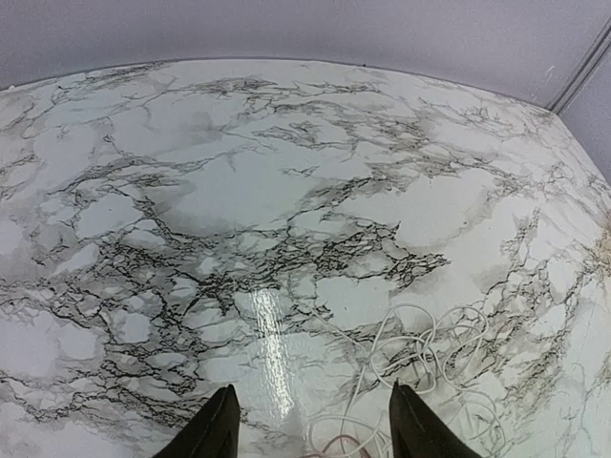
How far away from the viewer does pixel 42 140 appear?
0.25 m

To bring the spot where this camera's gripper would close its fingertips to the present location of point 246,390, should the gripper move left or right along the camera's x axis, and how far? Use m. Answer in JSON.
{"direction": "left", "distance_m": 0.041}

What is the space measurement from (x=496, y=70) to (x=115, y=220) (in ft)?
2.18

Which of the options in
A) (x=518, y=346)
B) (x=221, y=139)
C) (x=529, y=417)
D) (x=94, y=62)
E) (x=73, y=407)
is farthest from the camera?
(x=94, y=62)

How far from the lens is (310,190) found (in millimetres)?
277

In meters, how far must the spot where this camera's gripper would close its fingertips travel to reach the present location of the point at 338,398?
0.11

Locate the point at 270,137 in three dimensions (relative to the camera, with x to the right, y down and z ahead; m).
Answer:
(-0.040, -0.095, 0.303)

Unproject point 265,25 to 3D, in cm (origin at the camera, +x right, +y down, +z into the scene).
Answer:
(-6.2, -28.4, 37.0)

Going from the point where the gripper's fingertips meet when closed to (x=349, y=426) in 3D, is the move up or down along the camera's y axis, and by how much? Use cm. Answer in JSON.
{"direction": "down", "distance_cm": 7.0}

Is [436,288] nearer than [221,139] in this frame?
Yes

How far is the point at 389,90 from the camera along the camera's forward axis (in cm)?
40.5

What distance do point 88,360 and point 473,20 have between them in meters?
0.65

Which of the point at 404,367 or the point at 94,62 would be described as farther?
the point at 94,62

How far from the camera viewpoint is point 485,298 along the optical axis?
0.837 ft

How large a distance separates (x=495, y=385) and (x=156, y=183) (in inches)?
12.83

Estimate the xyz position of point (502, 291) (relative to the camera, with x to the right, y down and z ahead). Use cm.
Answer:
(17.9, 5.2, 26.3)

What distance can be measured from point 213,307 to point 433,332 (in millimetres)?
163

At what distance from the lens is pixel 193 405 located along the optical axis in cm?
17.0

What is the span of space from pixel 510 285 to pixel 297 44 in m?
0.41

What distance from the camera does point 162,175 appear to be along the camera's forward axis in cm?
25.5

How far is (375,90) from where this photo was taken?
39.5cm

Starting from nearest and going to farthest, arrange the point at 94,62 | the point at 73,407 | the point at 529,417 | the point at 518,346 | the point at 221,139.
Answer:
the point at 73,407
the point at 529,417
the point at 518,346
the point at 221,139
the point at 94,62

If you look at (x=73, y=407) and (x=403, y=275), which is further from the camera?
(x=403, y=275)

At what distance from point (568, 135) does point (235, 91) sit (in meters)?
0.68

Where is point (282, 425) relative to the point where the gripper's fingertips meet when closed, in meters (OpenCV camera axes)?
(-0.019, 0.064, 0.082)

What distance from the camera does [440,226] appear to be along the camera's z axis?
0.29 metres

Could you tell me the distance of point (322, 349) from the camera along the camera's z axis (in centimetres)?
20.6
